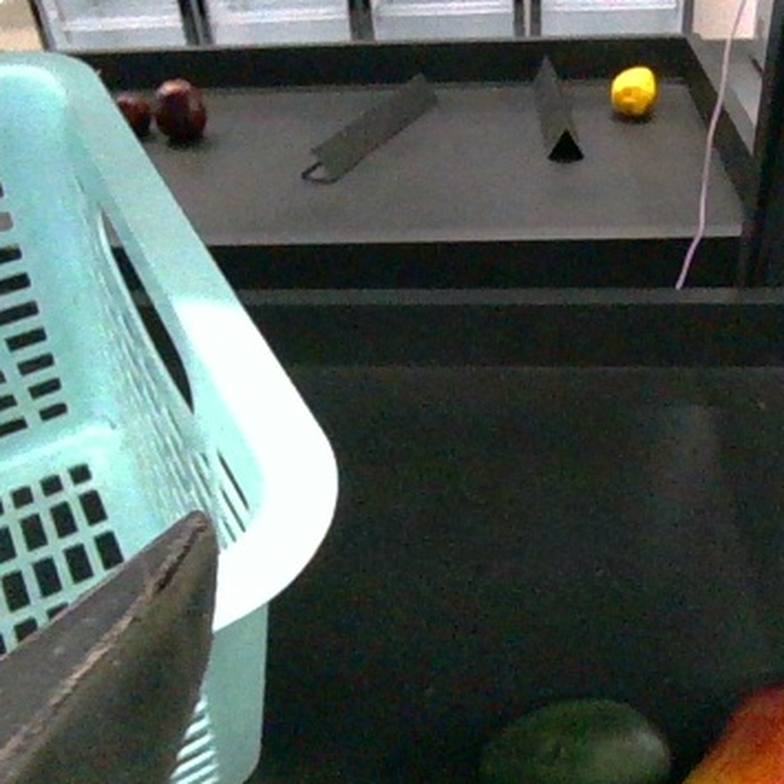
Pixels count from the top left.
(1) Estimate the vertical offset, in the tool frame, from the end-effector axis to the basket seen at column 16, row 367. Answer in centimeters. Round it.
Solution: down by 14 centimeters
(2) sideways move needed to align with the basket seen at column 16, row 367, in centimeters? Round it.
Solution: left by 24 centimeters
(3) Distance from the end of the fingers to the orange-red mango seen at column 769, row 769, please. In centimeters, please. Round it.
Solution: 40 centimeters
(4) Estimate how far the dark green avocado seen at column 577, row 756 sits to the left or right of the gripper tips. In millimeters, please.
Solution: right by 31 millimeters
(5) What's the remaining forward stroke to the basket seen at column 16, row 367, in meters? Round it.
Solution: 0.28 meters
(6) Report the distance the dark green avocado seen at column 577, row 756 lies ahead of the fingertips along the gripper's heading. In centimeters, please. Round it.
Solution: 21 centimeters
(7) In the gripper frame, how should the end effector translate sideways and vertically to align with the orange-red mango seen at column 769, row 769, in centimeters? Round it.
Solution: right by 12 centimeters and down by 33 centimeters
